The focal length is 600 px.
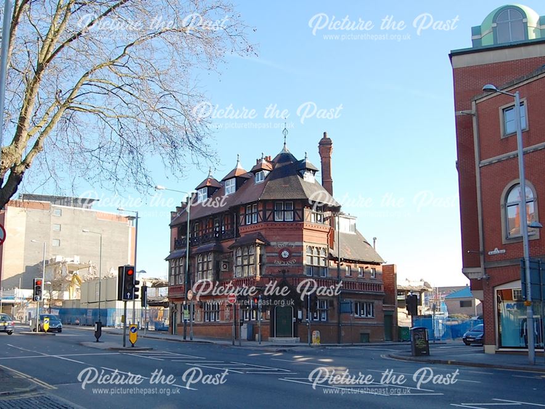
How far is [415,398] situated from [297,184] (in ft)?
108

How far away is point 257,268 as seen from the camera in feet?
139

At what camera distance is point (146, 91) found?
55.6ft

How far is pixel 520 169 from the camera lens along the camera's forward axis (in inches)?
857

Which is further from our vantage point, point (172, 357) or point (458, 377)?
point (172, 357)

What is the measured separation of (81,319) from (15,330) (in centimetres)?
2637

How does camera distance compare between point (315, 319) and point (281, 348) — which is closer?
point (281, 348)

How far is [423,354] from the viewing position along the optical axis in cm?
2552

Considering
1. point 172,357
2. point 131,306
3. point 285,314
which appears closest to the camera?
point 172,357

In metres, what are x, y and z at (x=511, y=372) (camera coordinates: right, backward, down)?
(7.47, -18.75, 5.24)

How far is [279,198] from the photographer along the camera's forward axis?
4329 centimetres

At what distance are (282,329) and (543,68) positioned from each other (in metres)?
24.9

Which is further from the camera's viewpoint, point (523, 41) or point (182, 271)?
point (182, 271)

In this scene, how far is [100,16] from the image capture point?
16221 mm

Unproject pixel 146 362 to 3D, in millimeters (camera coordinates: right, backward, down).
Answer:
(-4243, -20099, 5311)

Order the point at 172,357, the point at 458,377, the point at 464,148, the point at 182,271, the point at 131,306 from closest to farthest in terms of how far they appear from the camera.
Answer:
the point at 458,377, the point at 172,357, the point at 464,148, the point at 182,271, the point at 131,306

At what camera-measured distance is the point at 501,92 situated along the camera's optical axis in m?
22.6

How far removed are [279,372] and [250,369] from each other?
1.40m

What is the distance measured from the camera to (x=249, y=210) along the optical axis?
150 feet

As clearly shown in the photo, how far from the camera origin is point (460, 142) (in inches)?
1183

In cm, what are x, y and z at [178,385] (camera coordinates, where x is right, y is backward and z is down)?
(-221, -1406, 425)

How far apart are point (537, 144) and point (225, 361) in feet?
50.4

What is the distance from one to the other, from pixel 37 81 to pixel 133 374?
27.2ft
